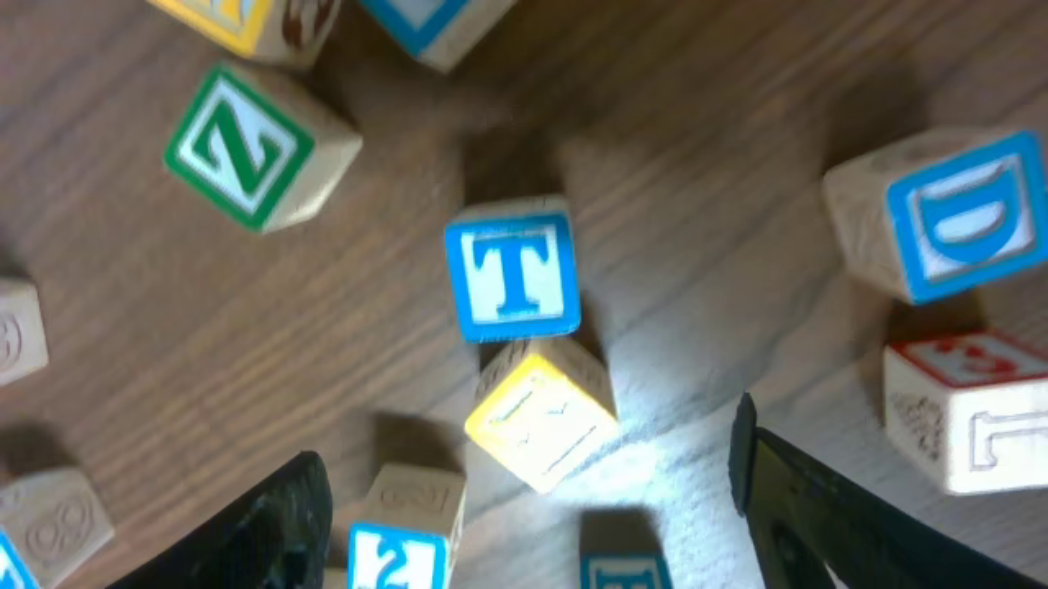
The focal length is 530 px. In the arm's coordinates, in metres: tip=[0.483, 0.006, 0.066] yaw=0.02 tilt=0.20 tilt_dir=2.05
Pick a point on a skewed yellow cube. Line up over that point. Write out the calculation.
Skewed yellow cube: pixel (541, 414)
Where the gripper would land: (534, 386)
Gap right in the picture ≈ 0.002 m
Gap up in the picture ≈ -0.008 m
Picture right, in the arm's axes = (cos(yaw), sin(yaw)) = (cos(0.02), sin(0.02)) = (1.000, 0.020)
Picture up, in the arm's axes = (-sin(yaw), cos(yaw)) = (-0.020, 1.000)
Move = gap right * picture right + gap up * picture up = 0.002 * (1.000, 0.020) + (-0.008) * (-0.020, 1.000) = (0.002, -0.008) m
Goal = tip + move = (0.483, 0.006) + (0.002, -0.008) = (0.485, -0.002) m
Length of the move = sqrt(0.002^2 + (-0.008)^2) = 0.008 m
Already lined up (within 0.02 m)? 0.008 < 0.02, so yes
